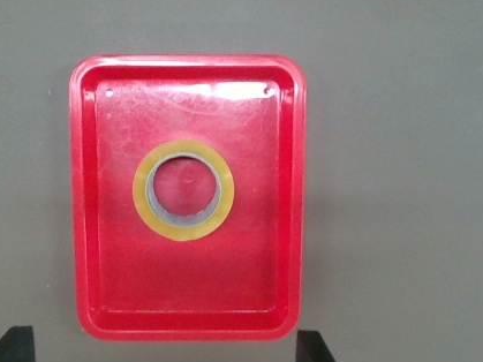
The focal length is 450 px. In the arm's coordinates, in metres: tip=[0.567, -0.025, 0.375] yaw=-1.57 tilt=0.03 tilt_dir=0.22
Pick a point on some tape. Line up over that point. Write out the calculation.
Tape: at (176, 227)
Spot straight below the gripper: (189, 200)
Offset right in the image ≈ -0.013 m
Offset up in the image ≈ -0.024 m
Image right, in the arm's axes = (cos(yaw), sin(yaw)) = (cos(-1.57), sin(-1.57)) = (0.001, -1.000)
Image up, in the arm's axes = (-sin(yaw), cos(yaw)) = (1.000, 0.001)
Move = offset right × image right + offset up × image up = -0.013 × (0.001, -1.000) + (-0.024) × (1.000, 0.001) = (-0.024, 0.013) m
New position = tip + move = (0.567, -0.025) + (-0.024, 0.013) = (0.543, -0.012) m
Distance to move = √((-0.024)² + 0.013²) = 0.027 m
Lined up already (within 0.02 m)? 0.027 ≥ 0.02, so no
